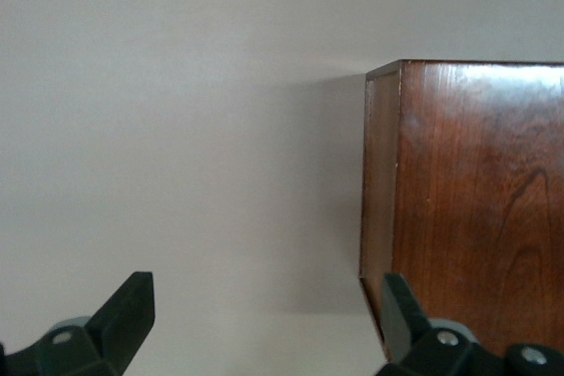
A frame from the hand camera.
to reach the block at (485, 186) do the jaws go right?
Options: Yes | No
Yes
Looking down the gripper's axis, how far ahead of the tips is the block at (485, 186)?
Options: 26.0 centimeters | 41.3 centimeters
26.0 centimeters
